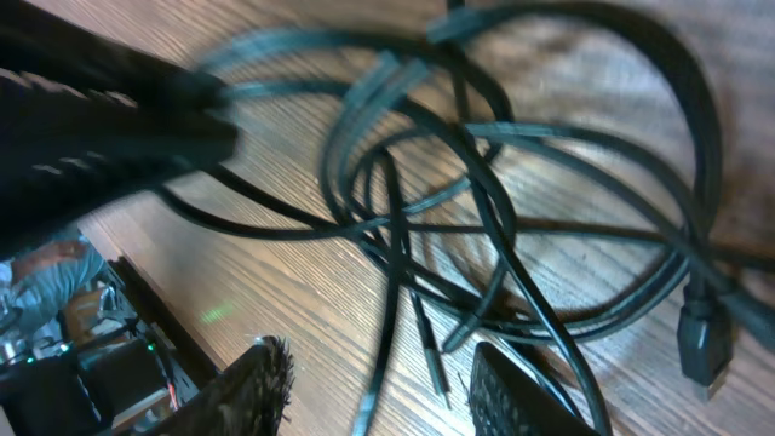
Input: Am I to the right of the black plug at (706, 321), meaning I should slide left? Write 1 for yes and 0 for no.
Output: 0
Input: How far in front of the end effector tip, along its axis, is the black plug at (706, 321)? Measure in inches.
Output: 1.1 inches.
